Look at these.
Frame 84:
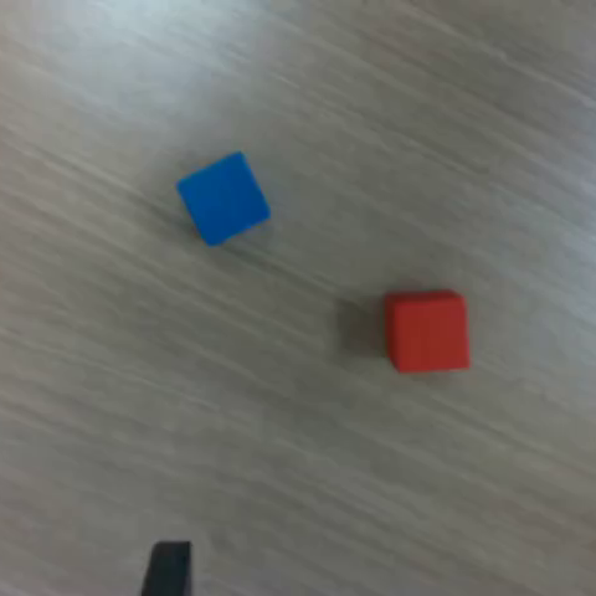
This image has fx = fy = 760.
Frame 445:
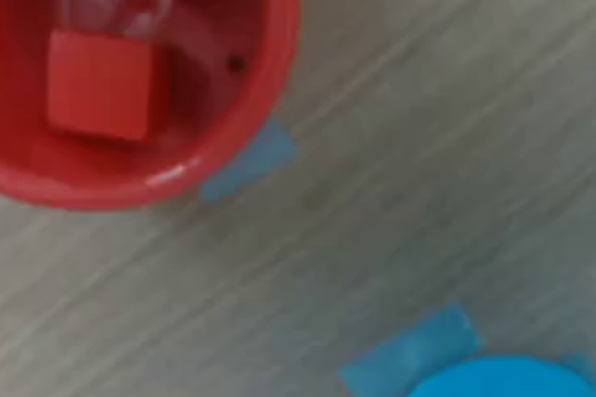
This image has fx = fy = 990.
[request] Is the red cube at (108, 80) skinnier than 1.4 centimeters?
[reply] No.
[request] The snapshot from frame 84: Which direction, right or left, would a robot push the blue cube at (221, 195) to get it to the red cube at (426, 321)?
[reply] right
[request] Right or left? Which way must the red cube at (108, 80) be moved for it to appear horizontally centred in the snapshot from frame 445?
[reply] right
